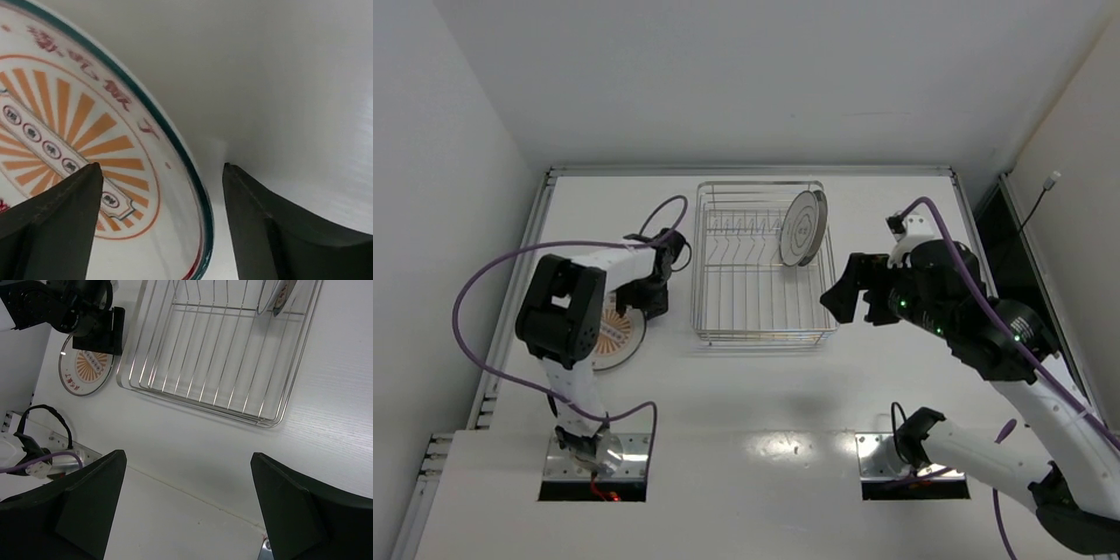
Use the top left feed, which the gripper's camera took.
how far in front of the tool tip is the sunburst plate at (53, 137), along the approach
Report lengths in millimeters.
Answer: 23 millimeters or so.
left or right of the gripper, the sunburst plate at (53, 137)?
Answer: Left.
